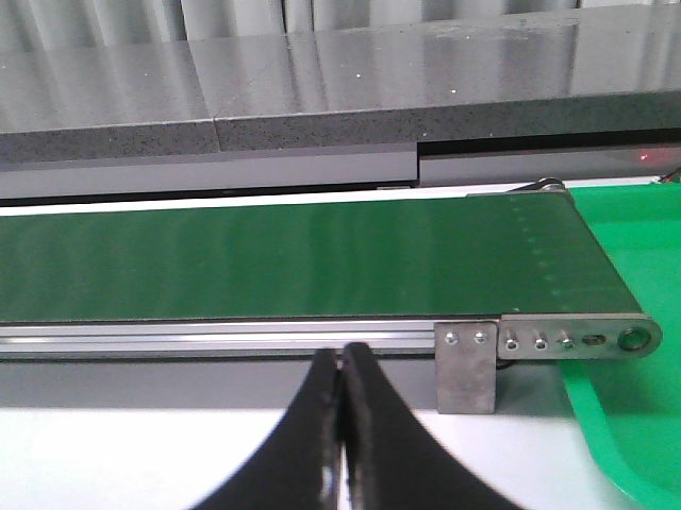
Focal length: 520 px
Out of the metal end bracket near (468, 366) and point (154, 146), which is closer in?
the metal end bracket near (468, 366)

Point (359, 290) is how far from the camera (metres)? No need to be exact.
0.31 metres

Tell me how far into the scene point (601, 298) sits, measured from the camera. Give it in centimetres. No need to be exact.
29 centimetres

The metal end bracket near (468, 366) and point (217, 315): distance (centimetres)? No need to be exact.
15 centimetres

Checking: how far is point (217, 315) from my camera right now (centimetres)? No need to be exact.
31 centimetres

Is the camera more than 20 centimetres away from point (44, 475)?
yes

